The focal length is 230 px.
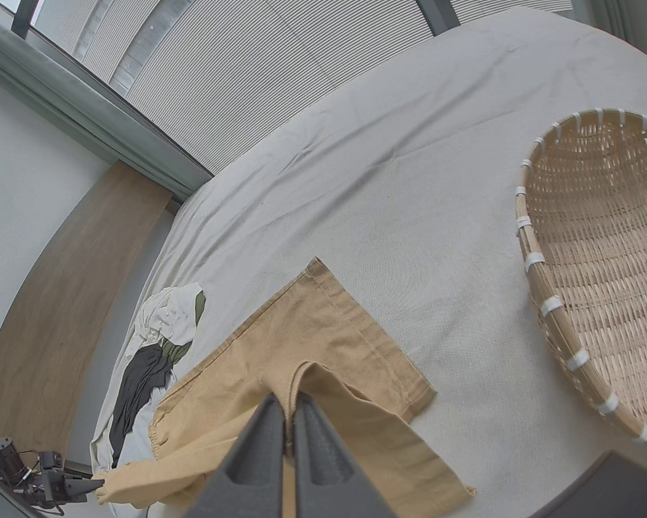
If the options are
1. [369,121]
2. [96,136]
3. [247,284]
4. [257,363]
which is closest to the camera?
[257,363]

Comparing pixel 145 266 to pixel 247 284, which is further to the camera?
pixel 145 266

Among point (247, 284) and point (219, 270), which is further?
point (219, 270)

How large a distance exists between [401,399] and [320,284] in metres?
0.179

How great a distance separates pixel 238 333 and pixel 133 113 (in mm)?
1322

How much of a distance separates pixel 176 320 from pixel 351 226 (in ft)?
1.491

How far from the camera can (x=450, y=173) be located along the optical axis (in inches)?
11.83

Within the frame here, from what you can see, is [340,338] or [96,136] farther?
[96,136]

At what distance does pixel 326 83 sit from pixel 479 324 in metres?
1.090

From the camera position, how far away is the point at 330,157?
19.80 inches

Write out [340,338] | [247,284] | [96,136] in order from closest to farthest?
[340,338]
[247,284]
[96,136]

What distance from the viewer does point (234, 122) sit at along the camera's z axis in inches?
40.09

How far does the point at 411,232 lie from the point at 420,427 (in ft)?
0.704

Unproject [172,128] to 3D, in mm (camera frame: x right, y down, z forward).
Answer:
(-784, -716, 1005)

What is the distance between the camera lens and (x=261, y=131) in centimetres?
106.0

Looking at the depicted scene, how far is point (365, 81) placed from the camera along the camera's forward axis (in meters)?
0.687

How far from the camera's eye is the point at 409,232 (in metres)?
0.290

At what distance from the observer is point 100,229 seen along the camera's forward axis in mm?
791

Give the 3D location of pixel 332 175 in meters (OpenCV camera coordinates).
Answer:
(0.021, -0.165, 0.455)

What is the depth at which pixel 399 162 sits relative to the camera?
370 millimetres

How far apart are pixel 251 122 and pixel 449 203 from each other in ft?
3.539

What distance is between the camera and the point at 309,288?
329 mm

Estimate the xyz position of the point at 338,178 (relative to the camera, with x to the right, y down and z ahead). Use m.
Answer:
(0.030, -0.154, 0.440)
